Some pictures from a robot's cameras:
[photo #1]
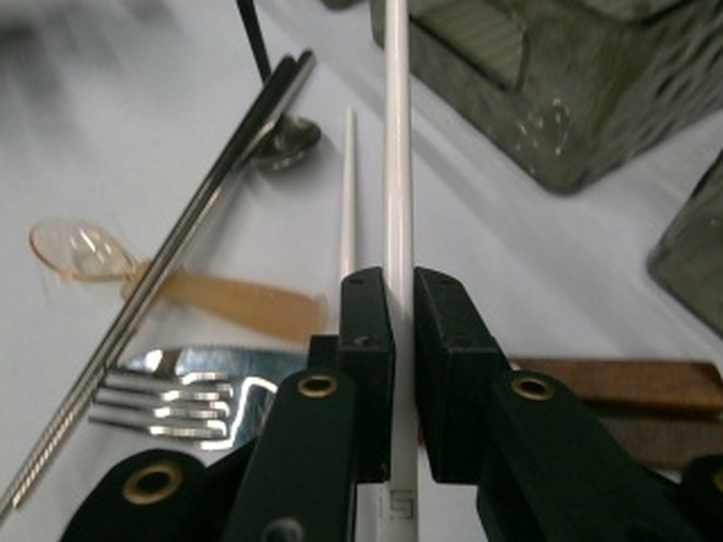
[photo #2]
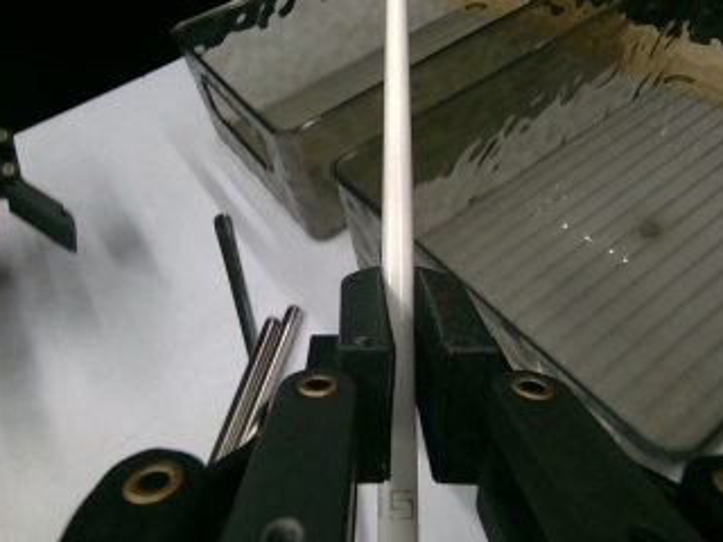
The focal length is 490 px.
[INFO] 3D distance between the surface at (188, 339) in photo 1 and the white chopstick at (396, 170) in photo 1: 10.4 cm
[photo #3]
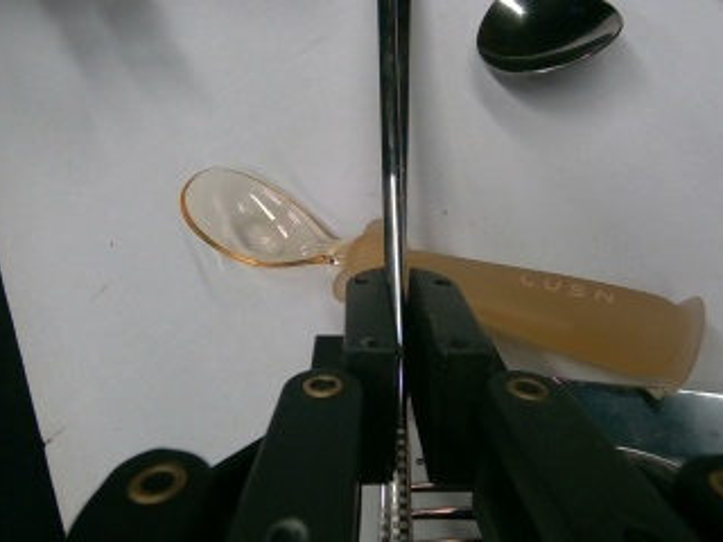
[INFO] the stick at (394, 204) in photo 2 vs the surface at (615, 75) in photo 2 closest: the stick at (394, 204) in photo 2
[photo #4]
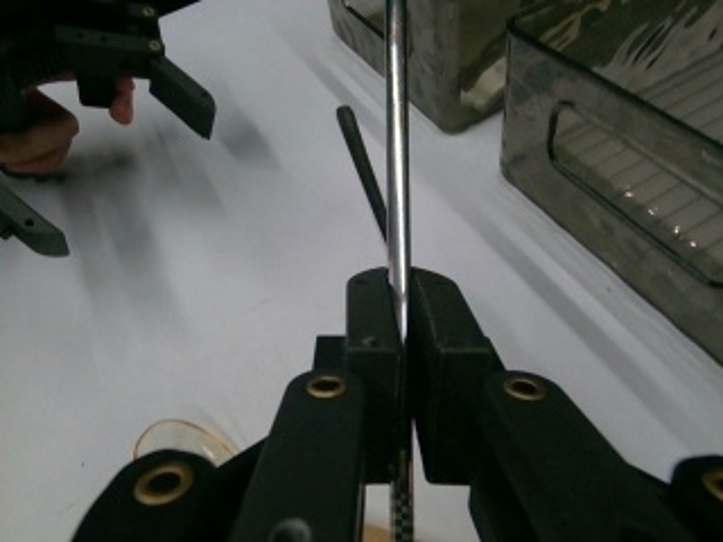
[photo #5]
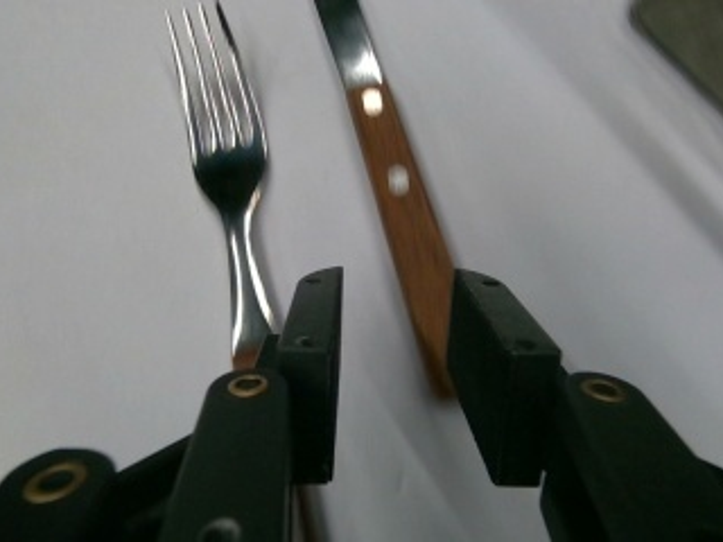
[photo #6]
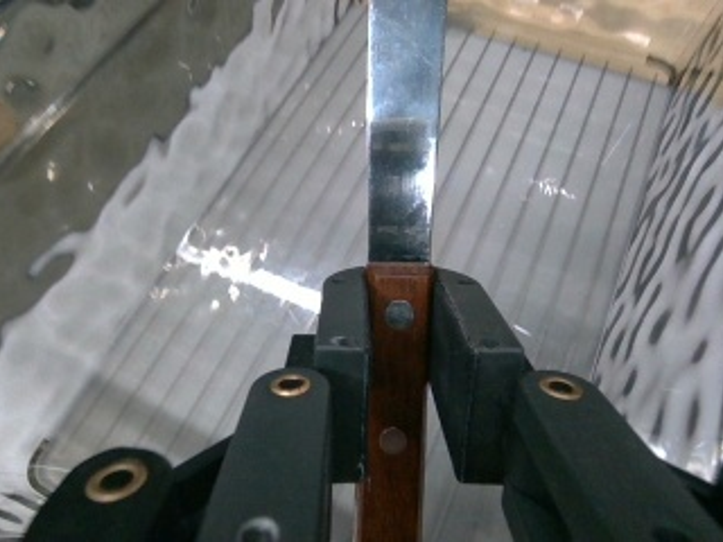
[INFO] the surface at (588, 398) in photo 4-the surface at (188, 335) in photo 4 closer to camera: the surface at (588, 398) in photo 4
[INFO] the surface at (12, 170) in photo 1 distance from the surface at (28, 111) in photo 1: 4.8 cm
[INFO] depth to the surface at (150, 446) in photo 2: 21.9 cm
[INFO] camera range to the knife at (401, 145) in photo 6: 8.3 cm
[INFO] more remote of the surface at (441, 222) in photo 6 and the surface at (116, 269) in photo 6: the surface at (441, 222) in photo 6
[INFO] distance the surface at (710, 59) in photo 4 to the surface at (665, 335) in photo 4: 17.9 cm
